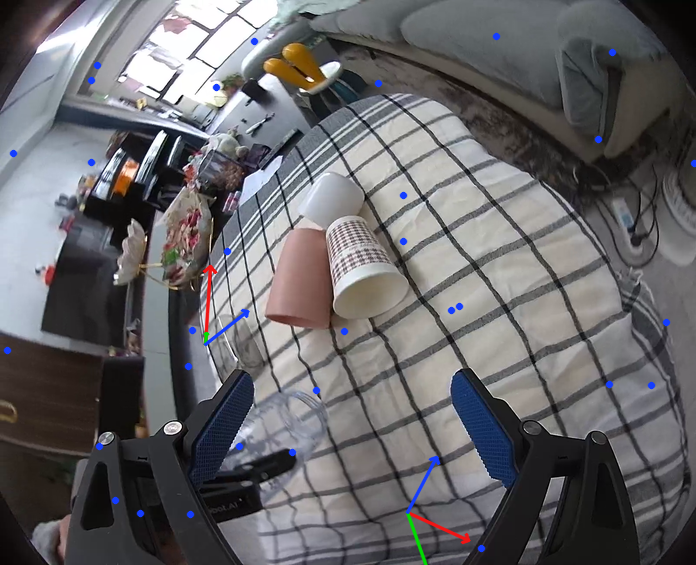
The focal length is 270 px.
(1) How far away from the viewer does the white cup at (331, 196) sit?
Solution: 11.0 inches
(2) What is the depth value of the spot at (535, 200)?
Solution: 8.1 inches
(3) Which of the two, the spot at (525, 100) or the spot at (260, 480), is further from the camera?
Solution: The spot at (525, 100)
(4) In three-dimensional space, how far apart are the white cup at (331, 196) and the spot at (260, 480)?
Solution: 10.7 inches
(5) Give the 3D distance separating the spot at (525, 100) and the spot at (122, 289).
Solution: 98.2 inches
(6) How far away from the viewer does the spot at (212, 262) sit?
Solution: 20.7 inches
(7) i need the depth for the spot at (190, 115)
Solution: 119.2 inches
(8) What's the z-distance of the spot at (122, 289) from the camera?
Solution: 59.3 inches
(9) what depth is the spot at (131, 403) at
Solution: 3.7 inches
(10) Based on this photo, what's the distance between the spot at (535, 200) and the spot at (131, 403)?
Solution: 13.6 inches
